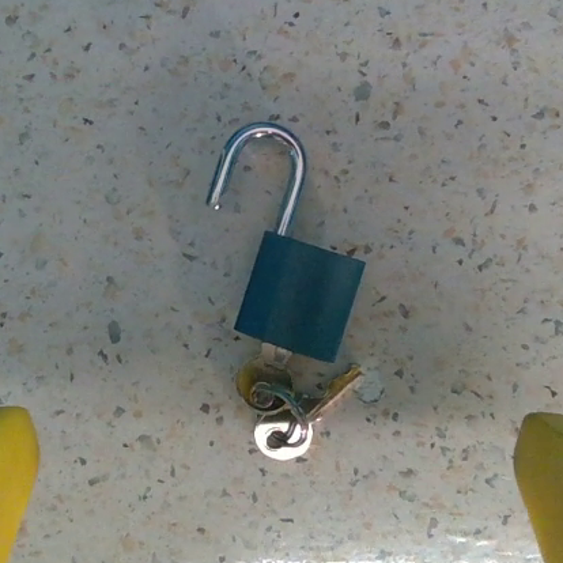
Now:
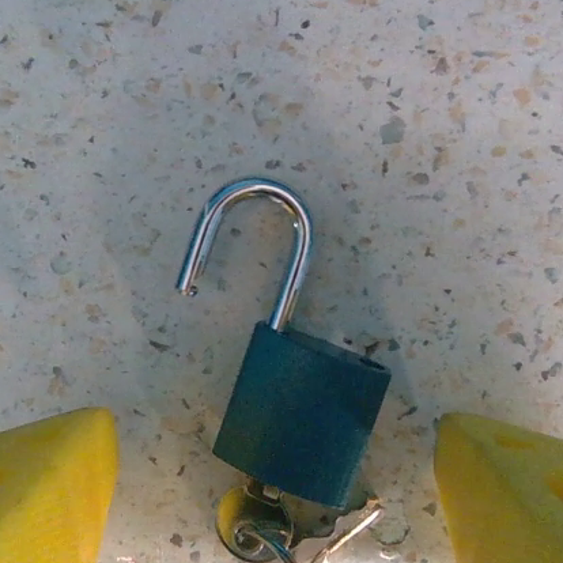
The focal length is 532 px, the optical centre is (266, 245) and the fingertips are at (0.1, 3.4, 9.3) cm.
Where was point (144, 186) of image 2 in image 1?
[178, 136]
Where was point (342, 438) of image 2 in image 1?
[332, 310]
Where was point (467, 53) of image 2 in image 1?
[414, 34]
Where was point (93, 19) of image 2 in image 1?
[137, 13]
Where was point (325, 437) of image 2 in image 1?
[320, 309]
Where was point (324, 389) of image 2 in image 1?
[319, 275]
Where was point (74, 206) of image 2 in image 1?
[123, 152]
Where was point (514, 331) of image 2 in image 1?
[456, 235]
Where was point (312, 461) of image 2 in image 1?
[311, 327]
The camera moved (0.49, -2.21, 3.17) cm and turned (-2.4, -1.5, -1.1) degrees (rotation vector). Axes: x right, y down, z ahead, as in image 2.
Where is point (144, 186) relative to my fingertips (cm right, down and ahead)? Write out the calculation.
Match in image 1: (178, 136)
Lens distortion: small
Without the rotation = (178, 136) rotated by (2.4, 1.5, 1.1) degrees = (194, 111)
Parallax in y = 111 - 186 = -75 px
Pixels from centre = 111 - 245 = -134 px
Depth = (focal length * move down - pixels from centre * move ahead) / parallax = (532 * (-2.21) - (-134) * 3.17) / (-75) = (-1175.72 - (-424.78)) / (-75) = -750.94 / (-75) = 10.0 cm
Right of the camera = (x - centre x) * depth / focal length = (144 - 266) * 10.0 / 532 = -2.3 cm
Down from the camera = (y - centre y) * depth / focal length = (186 - 245) * 10.0 / 532 = -1.1 cm
From the fingertips = (right, down, depth) - fingertips = (-2.3, -1.1, 10.0) - (0.1, 3.4, 9.3) = (-2.4, -4.5, 0.7) cm
Is that point where the fingertips would close? no
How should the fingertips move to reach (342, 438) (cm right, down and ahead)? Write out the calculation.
Match in image 1: (332, 310)
Lens distortion: small
Without the rotation = (332, 310) rotated by (2.4, 1.5, 1.1) degrees = (345, 289)
Parallax in y = 289 - 438 = -149 px
Pixels from centre = 289 - 245 = 44 px
Depth = (focal length * move down - pixels from centre * move ahead) / parallax = (532 * (-2.21) - 44 * 3.17) / (-149) = (-1175.72 - 139.48) / (-149) = -1315.2 / (-149) = 8.8 cm
Right of the camera = (x - centre x) * depth / focal length = (342 - 266) * 8.8 / 532 = 1.3 cm
Down from the camera = (y - centre y) * depth / focal length = (438 - 245) * 8.8 / 532 = 3.2 cm
From the fingertips = (right, down, depth) - fingertips = (1.3, 3.2, 8.8) - (0.1, 3.4, 9.3) = (1.2, -0.2, -0.5) cm
Is that point where the fingertips would close? yes
